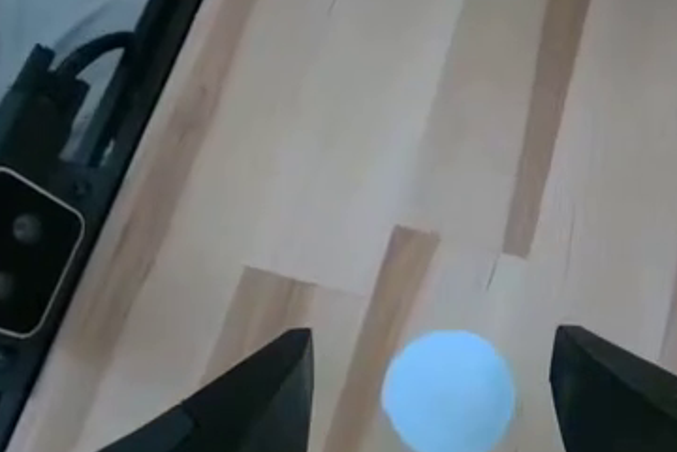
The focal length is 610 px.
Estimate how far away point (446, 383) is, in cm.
12.2
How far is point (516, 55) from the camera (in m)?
0.212
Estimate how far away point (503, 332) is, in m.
0.184
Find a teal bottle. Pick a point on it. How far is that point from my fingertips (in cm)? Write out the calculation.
Where the fingertips would meet: at (438, 353), depth ≈ 10.9 cm
Teal bottle: at (446, 396), depth ≈ 12.1 cm
Forward = object depth - fingertip depth = 12.1 - 10.9 = 1.2 cm
Right of the fingertips ≈ 0.3 cm
Down from the fingertips ≈ 1.1 cm
Total distance = √(forward² + right² + down²) = √(1.2² + 0.3² + 1.1²) = 1.7 cm
